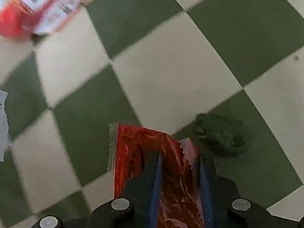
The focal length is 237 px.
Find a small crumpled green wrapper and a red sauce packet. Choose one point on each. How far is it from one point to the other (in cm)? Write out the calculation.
Small crumpled green wrapper: at (222, 133), depth ≈ 16.5 cm
Red sauce packet: at (151, 145), depth ≈ 11.4 cm
Gap in the image plane ≈ 4.4 cm
Depth gap = 16.5 − 11.4 = 5.1 cm
Total distance = √(gap in the image plane² + depth gap²) = √(4.4² + 5.1²) = 6.7 cm
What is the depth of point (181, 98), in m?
0.180
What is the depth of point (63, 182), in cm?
20.0
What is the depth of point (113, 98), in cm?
19.7
